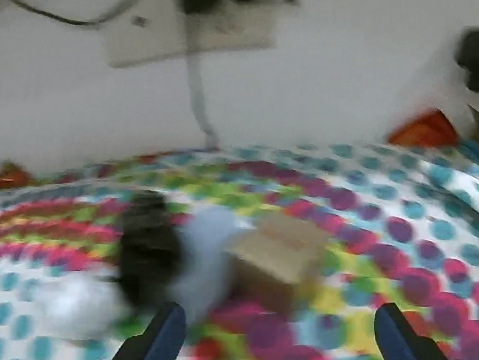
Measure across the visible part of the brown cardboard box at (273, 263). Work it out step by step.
True size ~ 5.6 cm
Endpoints: (261, 303), (288, 216)
Size in the image = sqrt((288 - 261)**2 + (303 - 216)**2) = 91 px
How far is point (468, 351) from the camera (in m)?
0.157
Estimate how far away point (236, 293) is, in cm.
20.2
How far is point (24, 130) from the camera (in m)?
0.294
